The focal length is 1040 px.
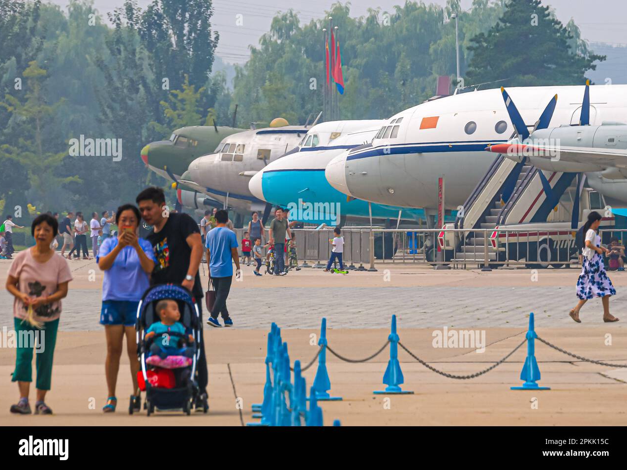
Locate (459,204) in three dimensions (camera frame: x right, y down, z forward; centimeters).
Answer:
(511, -106, 3647)

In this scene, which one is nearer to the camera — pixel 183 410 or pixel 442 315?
pixel 183 410

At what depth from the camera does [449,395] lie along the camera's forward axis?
10.2 meters

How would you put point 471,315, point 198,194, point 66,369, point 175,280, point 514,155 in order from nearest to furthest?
point 175,280 → point 66,369 → point 471,315 → point 514,155 → point 198,194

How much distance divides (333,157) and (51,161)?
1758 inches

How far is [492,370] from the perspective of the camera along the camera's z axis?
471 inches

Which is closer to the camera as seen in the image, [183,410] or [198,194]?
[183,410]

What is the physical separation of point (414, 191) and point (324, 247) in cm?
495

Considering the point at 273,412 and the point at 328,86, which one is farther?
the point at 328,86

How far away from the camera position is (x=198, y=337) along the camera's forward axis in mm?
9321

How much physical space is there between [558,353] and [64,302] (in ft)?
38.4

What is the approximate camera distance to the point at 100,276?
31.6 m

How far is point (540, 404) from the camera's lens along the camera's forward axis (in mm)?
9625

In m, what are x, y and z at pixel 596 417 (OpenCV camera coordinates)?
(2.39, 1.55, 8.82)

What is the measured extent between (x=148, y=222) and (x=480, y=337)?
6.76 metres

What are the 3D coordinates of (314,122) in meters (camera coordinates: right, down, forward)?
(0.06, -4.76, 44.12)

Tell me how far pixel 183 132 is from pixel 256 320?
123ft

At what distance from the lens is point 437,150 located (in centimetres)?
3422

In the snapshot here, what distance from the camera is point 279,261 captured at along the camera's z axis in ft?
98.7

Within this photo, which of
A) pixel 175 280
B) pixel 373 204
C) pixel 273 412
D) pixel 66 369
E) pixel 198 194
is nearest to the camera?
pixel 273 412

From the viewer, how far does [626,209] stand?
35279mm

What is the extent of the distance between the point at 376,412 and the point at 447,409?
0.65 m

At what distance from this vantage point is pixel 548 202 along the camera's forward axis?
33.7 meters
